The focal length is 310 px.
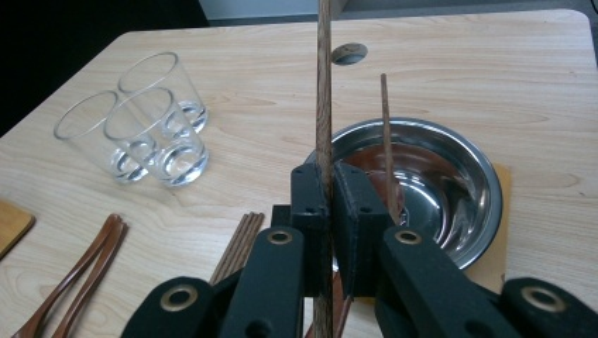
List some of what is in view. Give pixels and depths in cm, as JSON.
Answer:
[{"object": "steel bowl", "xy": [467, 211], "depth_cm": 20.5}]

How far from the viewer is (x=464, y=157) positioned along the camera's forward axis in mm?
214

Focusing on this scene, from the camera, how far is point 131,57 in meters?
0.586

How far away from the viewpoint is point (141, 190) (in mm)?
349

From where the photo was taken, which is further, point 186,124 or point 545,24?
point 545,24

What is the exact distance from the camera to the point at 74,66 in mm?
1182

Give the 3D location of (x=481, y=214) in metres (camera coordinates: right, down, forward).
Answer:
(0.114, 0.029, 0.189)

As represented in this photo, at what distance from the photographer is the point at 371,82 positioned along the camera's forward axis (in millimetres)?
357

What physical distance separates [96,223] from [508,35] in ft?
1.660

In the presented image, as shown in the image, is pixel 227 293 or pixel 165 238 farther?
pixel 165 238

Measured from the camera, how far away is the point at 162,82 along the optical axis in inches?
12.70

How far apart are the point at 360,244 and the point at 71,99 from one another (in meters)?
0.644

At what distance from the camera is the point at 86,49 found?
3.994ft

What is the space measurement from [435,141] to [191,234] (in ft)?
0.758

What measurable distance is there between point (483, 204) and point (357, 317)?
0.112 m

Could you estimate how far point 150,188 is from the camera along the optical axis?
34.7cm

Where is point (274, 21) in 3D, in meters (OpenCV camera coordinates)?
(-0.129, -0.808, 1.676)

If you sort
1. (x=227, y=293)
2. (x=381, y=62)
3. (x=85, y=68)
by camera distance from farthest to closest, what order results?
(x=85, y=68)
(x=381, y=62)
(x=227, y=293)
